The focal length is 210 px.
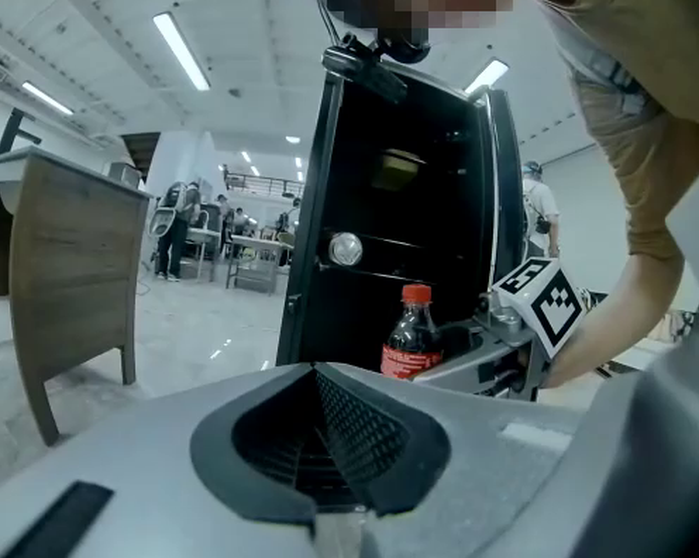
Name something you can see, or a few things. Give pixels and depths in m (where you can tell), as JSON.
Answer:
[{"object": "wooden desk", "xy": [76, 258]}, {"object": "open fridge", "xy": [429, 188], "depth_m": 0.527}, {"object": "bottle", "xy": [410, 337], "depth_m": 0.201}]

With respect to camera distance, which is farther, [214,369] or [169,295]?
[169,295]

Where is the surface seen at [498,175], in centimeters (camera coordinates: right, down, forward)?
(32.4, -20.8, 38.4)

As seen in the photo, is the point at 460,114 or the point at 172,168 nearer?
the point at 460,114

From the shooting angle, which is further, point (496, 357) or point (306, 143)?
point (306, 143)

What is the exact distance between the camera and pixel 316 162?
1.017 ft

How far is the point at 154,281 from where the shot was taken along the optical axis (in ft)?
7.008

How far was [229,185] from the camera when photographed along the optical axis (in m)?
3.532

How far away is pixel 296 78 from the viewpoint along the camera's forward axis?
2.030 meters

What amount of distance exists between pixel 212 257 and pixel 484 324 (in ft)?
13.111

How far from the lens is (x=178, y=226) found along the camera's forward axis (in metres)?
2.394

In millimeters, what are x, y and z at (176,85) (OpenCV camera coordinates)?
(-2548, -2953, 1774)

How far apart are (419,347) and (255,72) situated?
3464 millimetres

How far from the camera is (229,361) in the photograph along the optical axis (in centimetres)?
103.8

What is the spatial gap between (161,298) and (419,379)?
2409 mm

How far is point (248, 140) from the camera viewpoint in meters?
3.349

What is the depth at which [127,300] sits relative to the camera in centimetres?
52.4

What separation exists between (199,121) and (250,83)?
161.6 centimetres
